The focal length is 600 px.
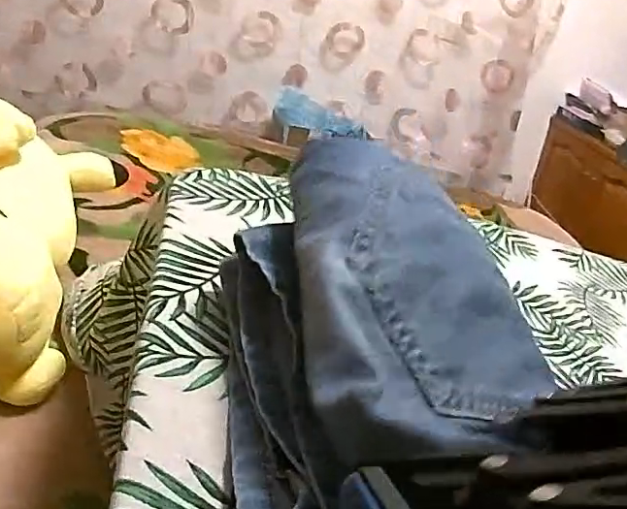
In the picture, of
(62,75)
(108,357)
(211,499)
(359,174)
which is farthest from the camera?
(62,75)

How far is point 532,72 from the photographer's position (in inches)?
87.37

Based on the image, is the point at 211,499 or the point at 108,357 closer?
the point at 211,499

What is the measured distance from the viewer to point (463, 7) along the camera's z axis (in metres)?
2.084

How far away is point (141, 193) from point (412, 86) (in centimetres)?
142.3

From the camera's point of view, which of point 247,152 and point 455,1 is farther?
point 455,1

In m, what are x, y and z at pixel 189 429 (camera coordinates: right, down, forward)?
(-0.050, 0.073, 0.238)

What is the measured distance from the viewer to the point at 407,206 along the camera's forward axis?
0.290 m

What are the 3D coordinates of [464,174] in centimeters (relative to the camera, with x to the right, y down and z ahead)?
(61.1, -32.4, 234.6)

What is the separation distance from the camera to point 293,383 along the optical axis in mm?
246

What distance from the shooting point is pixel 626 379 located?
0.188m

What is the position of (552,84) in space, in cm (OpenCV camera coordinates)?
(100.8, -69.6, 226.9)

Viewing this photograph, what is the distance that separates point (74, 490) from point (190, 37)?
6.000 ft

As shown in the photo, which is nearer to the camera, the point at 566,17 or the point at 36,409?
the point at 36,409

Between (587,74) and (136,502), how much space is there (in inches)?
101.10

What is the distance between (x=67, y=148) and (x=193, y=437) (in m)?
1.063

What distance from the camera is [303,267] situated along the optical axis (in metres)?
0.259

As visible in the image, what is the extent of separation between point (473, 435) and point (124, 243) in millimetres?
768

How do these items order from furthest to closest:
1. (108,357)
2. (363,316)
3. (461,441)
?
(108,357), (363,316), (461,441)

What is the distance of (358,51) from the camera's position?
212.0 centimetres

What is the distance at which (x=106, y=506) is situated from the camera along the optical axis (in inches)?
17.16

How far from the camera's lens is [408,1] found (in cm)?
206.1

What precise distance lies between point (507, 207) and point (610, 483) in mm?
1701
